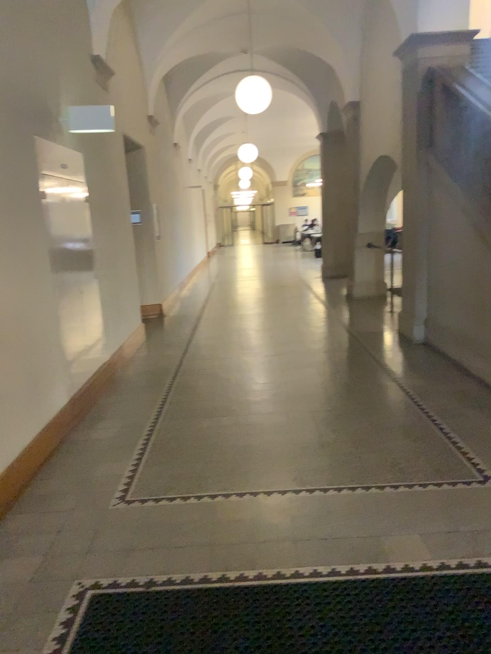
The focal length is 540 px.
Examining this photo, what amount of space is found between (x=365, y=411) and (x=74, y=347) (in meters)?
2.39

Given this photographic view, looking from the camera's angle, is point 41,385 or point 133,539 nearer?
point 133,539

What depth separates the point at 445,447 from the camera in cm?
349

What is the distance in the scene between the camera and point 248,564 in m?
2.44

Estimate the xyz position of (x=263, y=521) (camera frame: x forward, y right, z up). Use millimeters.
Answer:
(2781, 97, -1034)

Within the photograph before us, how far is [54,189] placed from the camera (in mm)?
4125

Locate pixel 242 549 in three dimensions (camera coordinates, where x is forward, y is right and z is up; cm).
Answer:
(255, -1, -108)

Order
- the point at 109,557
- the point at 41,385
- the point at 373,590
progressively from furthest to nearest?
1. the point at 41,385
2. the point at 109,557
3. the point at 373,590

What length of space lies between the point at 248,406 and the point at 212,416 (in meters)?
0.34

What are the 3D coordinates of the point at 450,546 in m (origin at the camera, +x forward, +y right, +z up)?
(2.49, 0.94, -1.04)

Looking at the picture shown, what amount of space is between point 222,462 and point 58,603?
1.39 m

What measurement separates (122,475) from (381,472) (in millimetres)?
1570

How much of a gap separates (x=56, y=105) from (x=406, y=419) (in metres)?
3.67

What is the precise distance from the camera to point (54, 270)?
4039 millimetres

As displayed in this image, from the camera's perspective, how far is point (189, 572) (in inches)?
94.9

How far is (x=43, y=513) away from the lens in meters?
2.96

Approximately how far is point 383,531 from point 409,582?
14.8 inches

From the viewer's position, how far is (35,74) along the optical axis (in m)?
3.90

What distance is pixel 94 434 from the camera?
402 centimetres

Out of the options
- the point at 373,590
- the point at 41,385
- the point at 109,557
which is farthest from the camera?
the point at 41,385

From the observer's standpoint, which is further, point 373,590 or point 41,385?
point 41,385

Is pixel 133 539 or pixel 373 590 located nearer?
pixel 373 590

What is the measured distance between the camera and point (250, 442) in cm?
376
